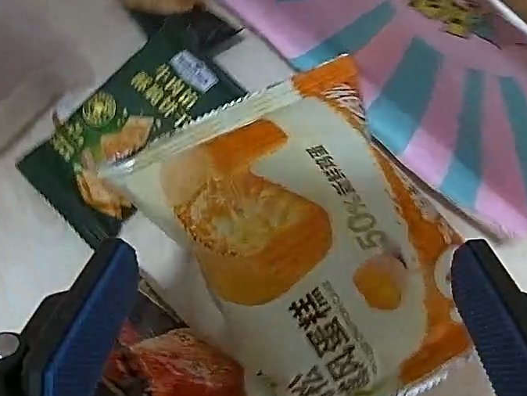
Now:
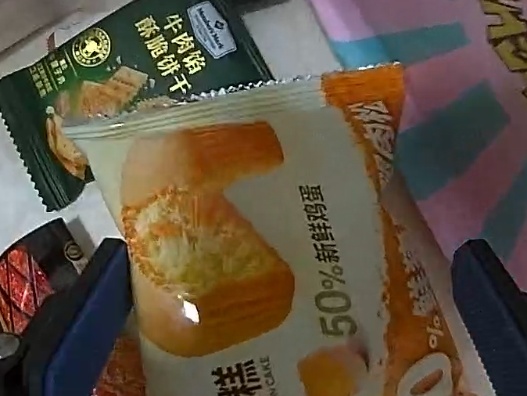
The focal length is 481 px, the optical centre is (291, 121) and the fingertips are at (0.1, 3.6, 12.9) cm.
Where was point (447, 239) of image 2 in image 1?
[428, 172]
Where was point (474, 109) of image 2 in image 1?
[416, 61]
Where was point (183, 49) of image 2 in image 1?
[176, 91]
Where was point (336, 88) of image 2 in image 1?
[306, 84]
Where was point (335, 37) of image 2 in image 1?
[289, 56]
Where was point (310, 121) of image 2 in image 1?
[296, 108]
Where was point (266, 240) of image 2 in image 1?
[296, 192]
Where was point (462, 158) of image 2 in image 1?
[420, 102]
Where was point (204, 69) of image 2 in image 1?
[198, 101]
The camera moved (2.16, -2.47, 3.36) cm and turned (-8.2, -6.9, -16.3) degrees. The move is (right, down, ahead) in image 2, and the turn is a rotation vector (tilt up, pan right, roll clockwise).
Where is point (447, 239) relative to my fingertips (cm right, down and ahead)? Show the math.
Match in image 1: (428, 172)
Lens distortion: large, but it has little effect on this depth
With the camera's turn undone = (428, 172) rotated by (8.2, 6.9, 16.3) degrees = (480, 150)
Shift in y = 150 − 239 = -89 px
Pixels from centre = 150 − 121 = 29 px
Depth = (focal length × move down − pixels from centre × move ahead) ÷ shift = (481 × (-2.47) − 29 × 3.36) ÷ (-89) = (-1188.07 − 97.44) ÷ (-89) = -1285.51 ÷ (-89) = 14.4 cm
Right of the camera ≈ 5.0 cm
Down from the camera ≈ 3.8 cm
From the fingertips = (right, down, depth) − fingertips = (5.0, 3.8, 14.4) − (0.1, 3.6, 12.9) = (4.9, 0.2, 1.5) cm
If I closed now, would that point be between the fingertips? maybe
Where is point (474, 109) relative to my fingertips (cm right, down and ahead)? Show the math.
Match in image 1: (416, 61)
Lens distortion: small
With the camera's turn undone = (416, 61) rotated by (8.2, 6.9, 16.3) degrees = (506, 35)
Shift in y = 35 − 109 = -74 px
Pixels from centre = 35 − 121 = -86 px
Depth = (focal length × move down − pixels from centre × move ahead) ÷ shift = (481 × (-2.47) − (-86) × 3.36) ÷ (-74) = (-1188.07 − (-288.96)) ÷ (-74) = -899.11 ÷ (-74) = 12.2 cm
Right of the camera ≈ 4.9 cm
Down from the camera ≈ -0.3 cm
From the fingertips = (right, down, depth) − fingertips = (4.9, -0.3, 12.2) − (0.1, 3.6, 12.9) = (4.8, -3.9, -0.7) cm
If I closed now, would that point be between the fingertips? no
